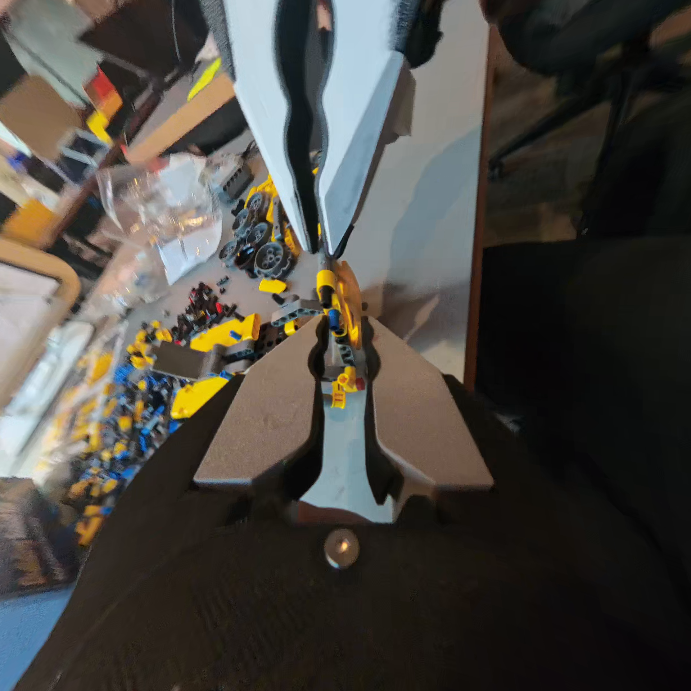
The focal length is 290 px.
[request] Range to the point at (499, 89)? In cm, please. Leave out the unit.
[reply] 121.3
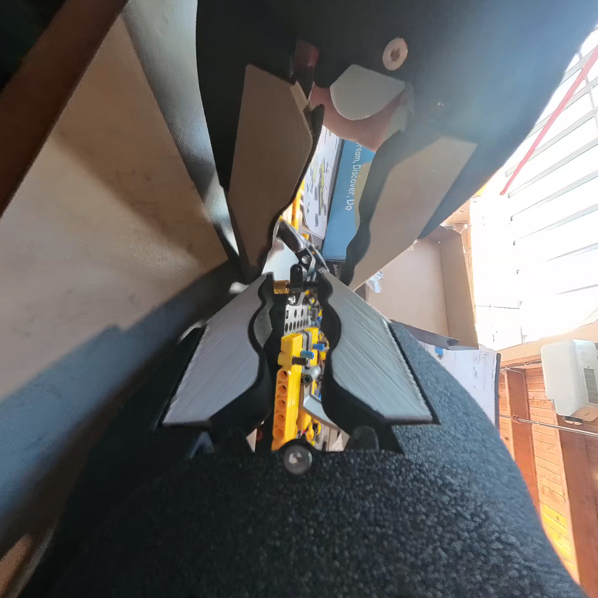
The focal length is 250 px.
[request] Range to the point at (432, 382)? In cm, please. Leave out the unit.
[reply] 7.3
